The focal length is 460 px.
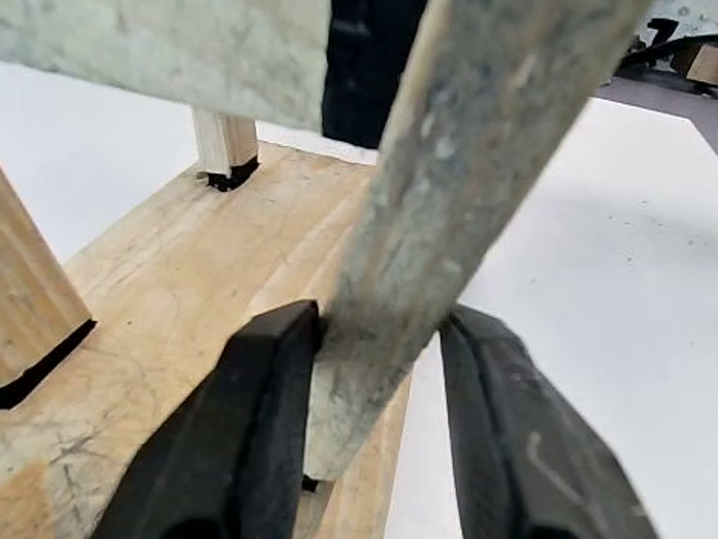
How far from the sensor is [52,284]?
145mm

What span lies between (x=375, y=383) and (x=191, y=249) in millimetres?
135

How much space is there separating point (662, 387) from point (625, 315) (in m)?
0.049

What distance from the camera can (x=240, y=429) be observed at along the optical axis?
0.061 meters

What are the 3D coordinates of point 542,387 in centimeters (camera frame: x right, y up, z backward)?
(2.7, -1.7, -6.7)

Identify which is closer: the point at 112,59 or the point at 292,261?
the point at 112,59

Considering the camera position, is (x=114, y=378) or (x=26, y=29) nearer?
(x=26, y=29)

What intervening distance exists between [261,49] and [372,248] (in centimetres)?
3.2

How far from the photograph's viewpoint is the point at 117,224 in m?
0.212

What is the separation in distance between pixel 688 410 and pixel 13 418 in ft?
0.849

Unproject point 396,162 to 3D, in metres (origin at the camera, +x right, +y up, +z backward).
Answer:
(0.005, 0.015, -0.064)

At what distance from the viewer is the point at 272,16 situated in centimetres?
5.9

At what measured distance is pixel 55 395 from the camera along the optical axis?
141mm

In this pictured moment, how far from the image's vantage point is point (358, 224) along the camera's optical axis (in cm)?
7.4

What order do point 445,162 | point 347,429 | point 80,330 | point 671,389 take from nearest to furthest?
point 445,162
point 347,429
point 80,330
point 671,389

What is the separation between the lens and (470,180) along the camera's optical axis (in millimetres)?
63

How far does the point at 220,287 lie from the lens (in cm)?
18.5

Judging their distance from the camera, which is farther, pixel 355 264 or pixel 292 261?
pixel 292 261

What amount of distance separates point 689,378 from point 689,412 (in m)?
0.024

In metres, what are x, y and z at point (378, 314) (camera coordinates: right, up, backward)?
(0.003, -0.008, -0.082)

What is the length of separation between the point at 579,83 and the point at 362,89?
2.7 cm

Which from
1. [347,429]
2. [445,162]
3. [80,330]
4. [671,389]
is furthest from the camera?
[671,389]

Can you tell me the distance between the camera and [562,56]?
0.052 metres
